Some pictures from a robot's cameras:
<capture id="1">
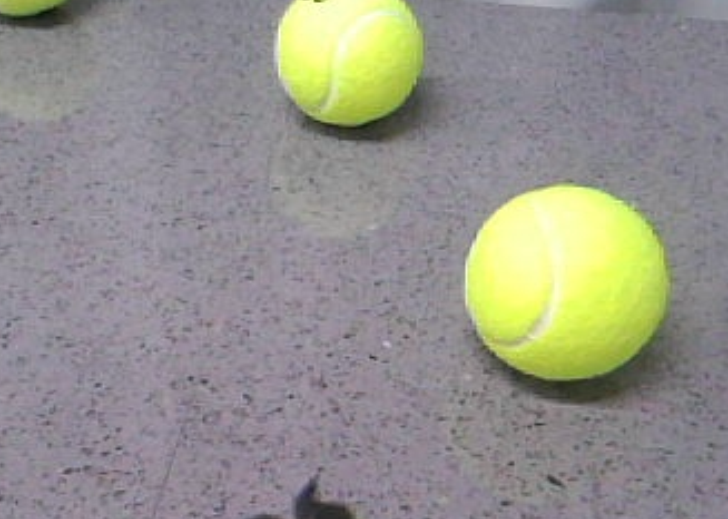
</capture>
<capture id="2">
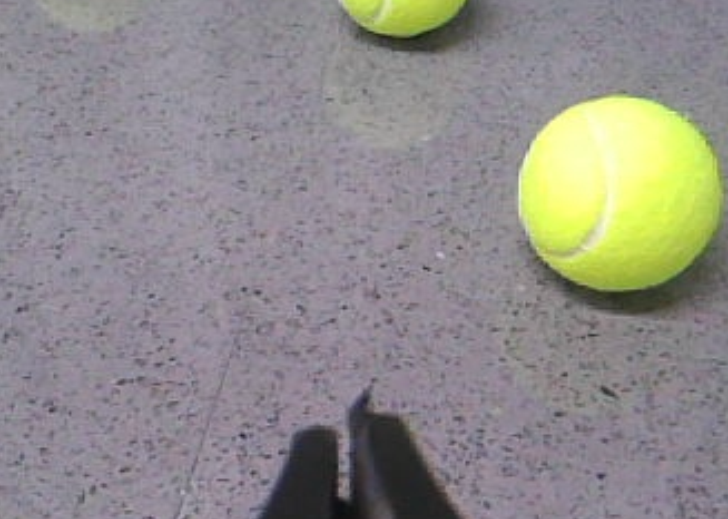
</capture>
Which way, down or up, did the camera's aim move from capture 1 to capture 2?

down

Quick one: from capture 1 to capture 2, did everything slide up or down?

up

